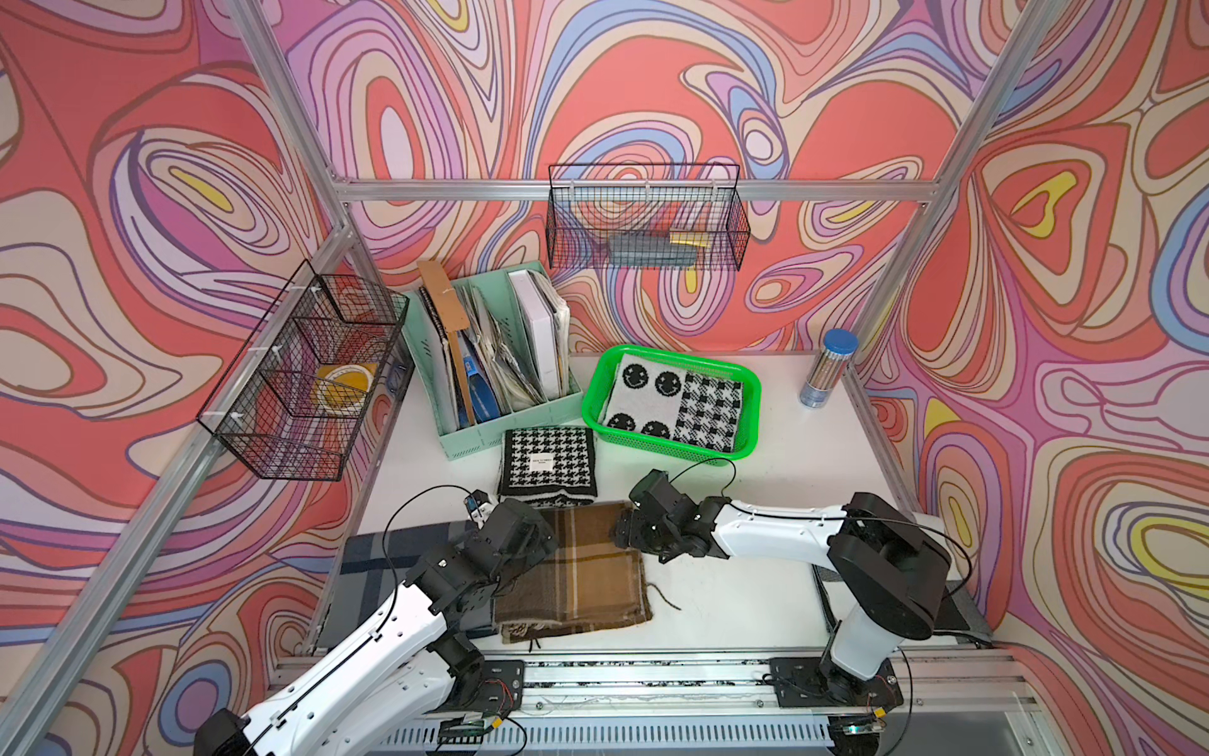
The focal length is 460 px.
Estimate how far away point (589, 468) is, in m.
0.96
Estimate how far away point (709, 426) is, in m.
1.02
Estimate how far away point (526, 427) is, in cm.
101.5
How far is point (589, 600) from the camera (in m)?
0.81
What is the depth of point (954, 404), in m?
0.89
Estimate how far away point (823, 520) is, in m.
0.51
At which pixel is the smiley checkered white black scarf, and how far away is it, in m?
(653, 398), 1.080 m
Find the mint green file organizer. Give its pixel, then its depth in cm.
(494, 351), 92.8 cm
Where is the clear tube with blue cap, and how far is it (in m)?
(839, 345), 0.981 m
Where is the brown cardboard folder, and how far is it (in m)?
(456, 321), 0.814 m
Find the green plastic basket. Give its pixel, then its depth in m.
(690, 405), 1.057 m
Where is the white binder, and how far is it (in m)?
(538, 306), 0.953 m
